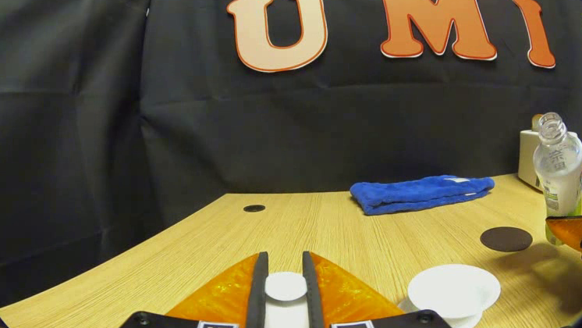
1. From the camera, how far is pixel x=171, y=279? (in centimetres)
That's 28.6cm.
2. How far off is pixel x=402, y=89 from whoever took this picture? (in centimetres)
I'd say 58.7cm.
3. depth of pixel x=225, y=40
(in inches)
Its depth is about 25.5in.
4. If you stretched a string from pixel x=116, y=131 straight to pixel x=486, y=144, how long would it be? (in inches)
~41.6in
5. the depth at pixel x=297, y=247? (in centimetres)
Around 40.4cm.
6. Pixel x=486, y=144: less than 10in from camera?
no
